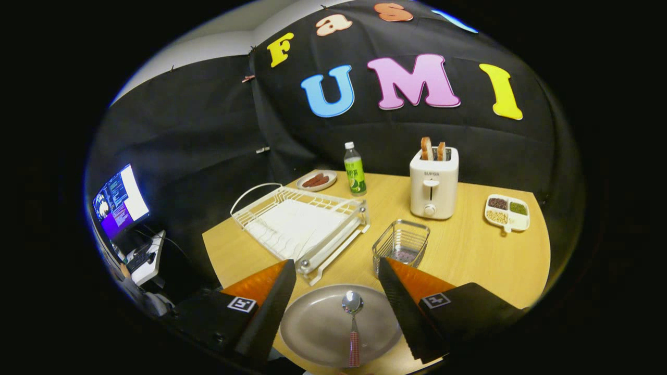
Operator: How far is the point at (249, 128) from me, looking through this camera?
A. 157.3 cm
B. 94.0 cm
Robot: B
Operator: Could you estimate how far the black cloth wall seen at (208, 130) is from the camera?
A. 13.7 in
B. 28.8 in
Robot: B
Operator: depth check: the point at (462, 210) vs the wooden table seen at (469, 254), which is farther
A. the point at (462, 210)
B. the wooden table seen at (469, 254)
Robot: A
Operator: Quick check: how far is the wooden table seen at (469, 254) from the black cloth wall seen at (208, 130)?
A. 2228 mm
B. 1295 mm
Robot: B
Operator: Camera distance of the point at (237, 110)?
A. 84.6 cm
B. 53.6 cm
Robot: A
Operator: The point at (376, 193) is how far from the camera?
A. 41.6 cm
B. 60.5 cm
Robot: B
